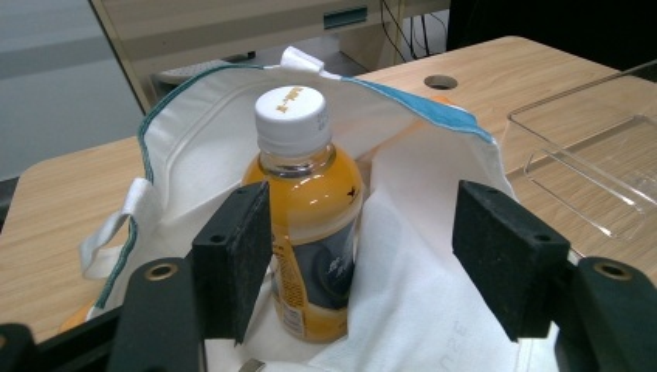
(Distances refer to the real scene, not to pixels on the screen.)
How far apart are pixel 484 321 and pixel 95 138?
1481mm

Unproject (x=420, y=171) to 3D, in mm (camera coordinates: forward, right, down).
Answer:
(269, 75, -11)

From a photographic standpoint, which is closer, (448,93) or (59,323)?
(59,323)

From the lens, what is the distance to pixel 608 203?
1.010 ft

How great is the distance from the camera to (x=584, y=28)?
121.6 centimetres

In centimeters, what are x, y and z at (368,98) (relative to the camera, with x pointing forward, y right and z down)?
(22.5, 2.7, -5.8)

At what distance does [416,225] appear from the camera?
234mm

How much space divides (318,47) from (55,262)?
7.020 ft

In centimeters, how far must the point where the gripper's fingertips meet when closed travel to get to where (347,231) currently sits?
5.9

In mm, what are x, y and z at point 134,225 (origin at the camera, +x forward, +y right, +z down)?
(163, -95, 20)

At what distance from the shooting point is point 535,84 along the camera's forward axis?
0.483m

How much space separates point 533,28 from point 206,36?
4.330ft

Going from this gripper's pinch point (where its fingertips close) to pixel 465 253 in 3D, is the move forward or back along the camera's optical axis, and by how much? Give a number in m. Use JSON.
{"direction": "back", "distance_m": 0.020}

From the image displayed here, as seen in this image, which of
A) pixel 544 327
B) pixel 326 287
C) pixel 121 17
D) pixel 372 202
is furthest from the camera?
pixel 121 17

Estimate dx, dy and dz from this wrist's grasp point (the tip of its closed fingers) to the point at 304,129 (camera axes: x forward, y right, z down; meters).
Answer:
(0.019, -0.020, -0.028)

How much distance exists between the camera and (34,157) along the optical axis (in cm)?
122.4

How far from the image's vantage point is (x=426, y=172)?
26.7 centimetres

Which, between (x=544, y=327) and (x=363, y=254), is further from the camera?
(x=363, y=254)

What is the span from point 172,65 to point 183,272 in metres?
1.422

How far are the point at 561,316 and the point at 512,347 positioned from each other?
7.07 inches

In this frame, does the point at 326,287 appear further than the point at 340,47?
No

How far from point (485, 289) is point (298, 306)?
13.7 cm

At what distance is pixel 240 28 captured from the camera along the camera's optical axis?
1.312m

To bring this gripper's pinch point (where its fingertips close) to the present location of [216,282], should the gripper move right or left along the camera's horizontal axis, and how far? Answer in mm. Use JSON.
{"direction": "left", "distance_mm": 34}

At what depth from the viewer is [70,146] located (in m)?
1.255

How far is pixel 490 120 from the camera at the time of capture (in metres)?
0.421

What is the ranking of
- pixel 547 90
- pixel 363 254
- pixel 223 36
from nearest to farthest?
pixel 363 254 → pixel 547 90 → pixel 223 36
